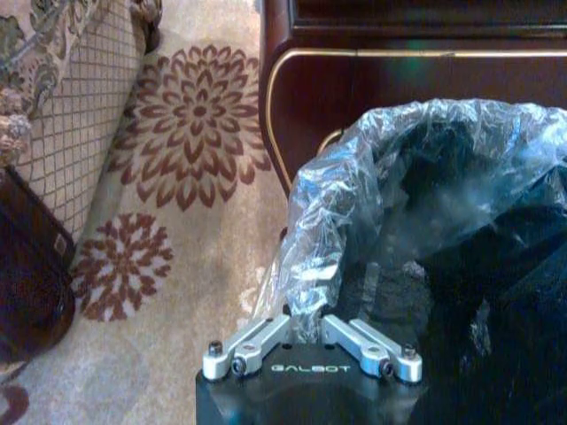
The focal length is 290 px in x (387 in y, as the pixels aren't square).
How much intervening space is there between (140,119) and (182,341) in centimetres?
56.6

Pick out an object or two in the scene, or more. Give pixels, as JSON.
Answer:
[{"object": "grey bag", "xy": [354, 212]}]

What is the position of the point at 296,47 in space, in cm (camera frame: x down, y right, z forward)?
(-14.3, 1.1, 32.4)

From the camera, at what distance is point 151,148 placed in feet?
2.748

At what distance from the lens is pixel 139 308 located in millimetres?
623

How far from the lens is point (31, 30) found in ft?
1.384

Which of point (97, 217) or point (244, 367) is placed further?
point (97, 217)

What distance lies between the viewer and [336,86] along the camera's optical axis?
1.155ft

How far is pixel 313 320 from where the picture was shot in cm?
16.2

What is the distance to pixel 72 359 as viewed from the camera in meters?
0.570

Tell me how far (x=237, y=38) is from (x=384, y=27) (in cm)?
94.7

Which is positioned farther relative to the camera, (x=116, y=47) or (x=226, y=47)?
(x=226, y=47)

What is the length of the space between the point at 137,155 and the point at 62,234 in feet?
0.965

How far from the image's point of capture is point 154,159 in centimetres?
82.0

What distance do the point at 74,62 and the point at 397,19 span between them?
65.2cm

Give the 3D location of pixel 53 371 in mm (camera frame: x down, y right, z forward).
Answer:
(228, -455, 558)

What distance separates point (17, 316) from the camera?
1.513 ft

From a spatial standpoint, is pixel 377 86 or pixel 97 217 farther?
pixel 97 217
